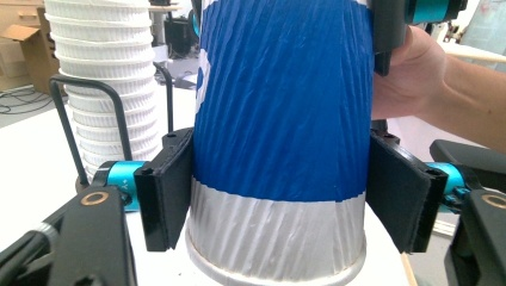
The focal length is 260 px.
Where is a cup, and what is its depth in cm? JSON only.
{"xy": [281, 119], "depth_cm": 6.7}
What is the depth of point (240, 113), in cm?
7.0
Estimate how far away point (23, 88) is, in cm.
217.8
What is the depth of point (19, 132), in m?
0.376
